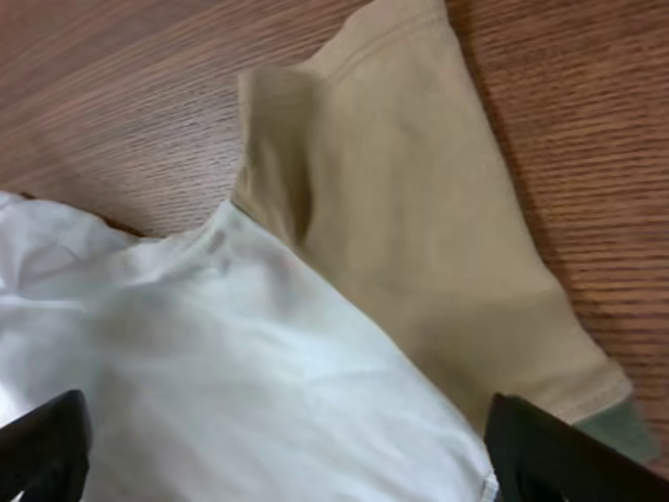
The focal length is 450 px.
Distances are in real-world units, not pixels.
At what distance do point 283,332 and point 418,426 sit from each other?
54 millimetres

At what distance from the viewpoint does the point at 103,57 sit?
0.205 m

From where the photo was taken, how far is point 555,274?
4.98 inches

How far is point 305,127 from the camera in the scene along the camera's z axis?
0.151 meters

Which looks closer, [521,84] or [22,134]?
[521,84]

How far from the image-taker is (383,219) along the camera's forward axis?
144mm

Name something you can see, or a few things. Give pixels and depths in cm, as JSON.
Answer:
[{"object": "tan sleeve", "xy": [417, 239], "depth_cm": 14.0}]

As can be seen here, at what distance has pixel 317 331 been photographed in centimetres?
15.5

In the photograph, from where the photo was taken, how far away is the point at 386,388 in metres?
0.147

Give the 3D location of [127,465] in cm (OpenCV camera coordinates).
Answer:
(-10.0, 10.3, 20.9)

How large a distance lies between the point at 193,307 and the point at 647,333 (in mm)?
147

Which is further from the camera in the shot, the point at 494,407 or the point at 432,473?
the point at 432,473

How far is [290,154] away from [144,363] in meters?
0.118

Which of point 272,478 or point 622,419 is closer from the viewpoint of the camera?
point 622,419

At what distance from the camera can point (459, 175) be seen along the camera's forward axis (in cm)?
13.3

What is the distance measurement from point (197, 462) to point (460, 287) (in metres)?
0.136

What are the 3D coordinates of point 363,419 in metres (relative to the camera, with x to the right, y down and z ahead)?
(0.009, 0.056, 0.153)

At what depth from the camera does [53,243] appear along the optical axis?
0.211 meters
